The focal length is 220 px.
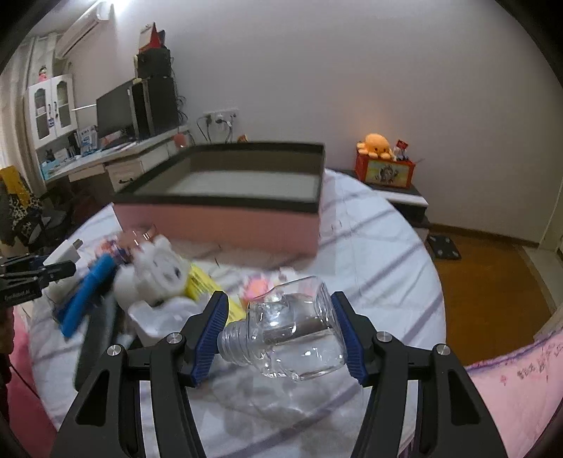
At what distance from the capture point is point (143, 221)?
0.240 m

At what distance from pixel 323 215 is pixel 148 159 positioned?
107.0 cm

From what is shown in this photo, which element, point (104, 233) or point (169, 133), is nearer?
point (104, 233)

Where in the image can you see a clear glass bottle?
[292,335]

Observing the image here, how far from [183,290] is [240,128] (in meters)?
1.326

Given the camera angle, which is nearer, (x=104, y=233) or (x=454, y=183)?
(x=104, y=233)

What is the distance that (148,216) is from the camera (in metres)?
0.233

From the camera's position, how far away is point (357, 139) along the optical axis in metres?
1.158

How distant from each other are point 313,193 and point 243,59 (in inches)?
47.59

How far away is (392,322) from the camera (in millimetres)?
143

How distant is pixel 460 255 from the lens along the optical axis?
115.4 cm

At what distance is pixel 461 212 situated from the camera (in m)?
1.255

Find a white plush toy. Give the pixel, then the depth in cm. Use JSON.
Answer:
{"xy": [158, 275], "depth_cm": 13.4}

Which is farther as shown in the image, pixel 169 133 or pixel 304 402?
pixel 169 133

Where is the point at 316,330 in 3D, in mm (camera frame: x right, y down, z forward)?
(16, 37, 84)

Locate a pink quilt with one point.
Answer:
[510, 395]

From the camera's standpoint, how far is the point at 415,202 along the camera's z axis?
94.5cm

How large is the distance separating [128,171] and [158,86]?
21.29 inches

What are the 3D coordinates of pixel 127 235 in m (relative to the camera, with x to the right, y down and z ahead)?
(-0.143, -0.006, 0.172)

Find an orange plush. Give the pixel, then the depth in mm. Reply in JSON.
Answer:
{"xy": [375, 143], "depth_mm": 975}

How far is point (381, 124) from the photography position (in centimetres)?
106.3
